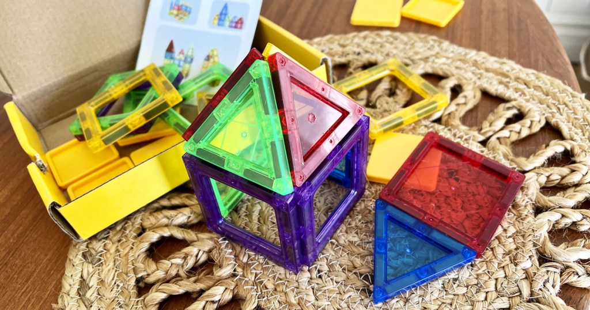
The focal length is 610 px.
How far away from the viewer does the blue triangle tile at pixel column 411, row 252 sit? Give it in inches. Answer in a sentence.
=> The distance from the camera to the blue triangle tile at pixel column 411, row 252 is 14.4 inches.
